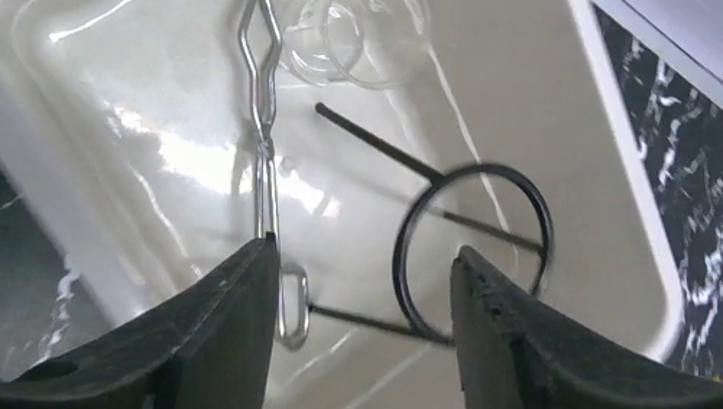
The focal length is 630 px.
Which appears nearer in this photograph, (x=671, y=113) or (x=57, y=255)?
(x=57, y=255)

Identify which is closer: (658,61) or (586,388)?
(586,388)

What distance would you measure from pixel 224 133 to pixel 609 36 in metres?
0.29

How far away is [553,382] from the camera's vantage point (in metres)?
0.07

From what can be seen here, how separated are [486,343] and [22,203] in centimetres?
26.9

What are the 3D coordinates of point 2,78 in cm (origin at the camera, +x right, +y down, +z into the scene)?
(-9.8, -3.4, 16.9)

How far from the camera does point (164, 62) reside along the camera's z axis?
0.31 meters

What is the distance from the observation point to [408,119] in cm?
37.7

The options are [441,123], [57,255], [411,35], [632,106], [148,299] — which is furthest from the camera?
[632,106]

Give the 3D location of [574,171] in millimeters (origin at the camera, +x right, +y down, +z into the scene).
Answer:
(103, -16, 300)

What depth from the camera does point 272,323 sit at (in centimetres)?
14.6

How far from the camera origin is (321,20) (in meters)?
0.35

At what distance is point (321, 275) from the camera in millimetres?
374

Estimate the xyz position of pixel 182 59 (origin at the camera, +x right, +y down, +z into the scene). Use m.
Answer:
(-0.091, -0.074, 0.318)

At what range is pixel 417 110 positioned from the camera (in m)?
0.37

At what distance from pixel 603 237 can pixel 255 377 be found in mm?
233

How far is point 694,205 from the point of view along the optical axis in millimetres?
522

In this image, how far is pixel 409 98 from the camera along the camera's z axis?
0.37 m

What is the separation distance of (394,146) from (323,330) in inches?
4.63

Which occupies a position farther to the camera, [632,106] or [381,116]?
[632,106]

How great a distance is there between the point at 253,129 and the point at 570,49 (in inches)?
6.68

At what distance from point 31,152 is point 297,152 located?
191 mm

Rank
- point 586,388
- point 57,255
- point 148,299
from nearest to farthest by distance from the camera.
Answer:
point 586,388, point 148,299, point 57,255
